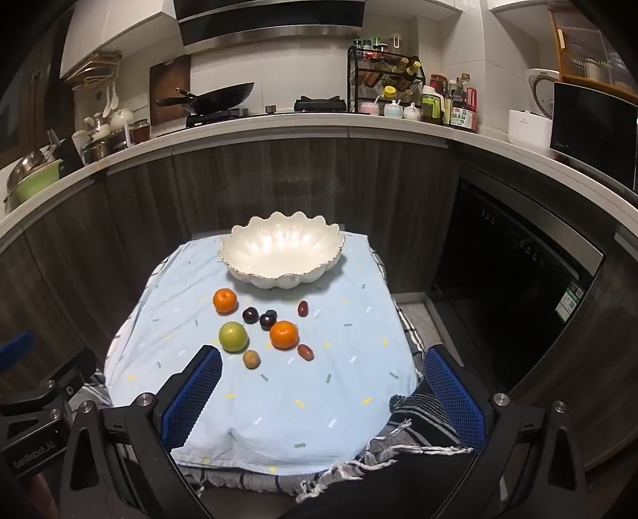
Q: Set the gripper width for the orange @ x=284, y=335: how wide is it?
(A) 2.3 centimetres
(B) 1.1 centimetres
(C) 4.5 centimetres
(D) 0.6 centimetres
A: (C) 4.5 centimetres
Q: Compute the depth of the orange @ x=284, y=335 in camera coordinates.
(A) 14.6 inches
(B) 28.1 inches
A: (A) 14.6 inches
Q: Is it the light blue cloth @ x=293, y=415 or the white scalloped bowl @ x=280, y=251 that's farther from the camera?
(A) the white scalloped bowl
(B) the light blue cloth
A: (A) the white scalloped bowl
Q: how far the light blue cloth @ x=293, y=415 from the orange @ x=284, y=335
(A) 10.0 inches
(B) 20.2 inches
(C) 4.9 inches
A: (C) 4.9 inches
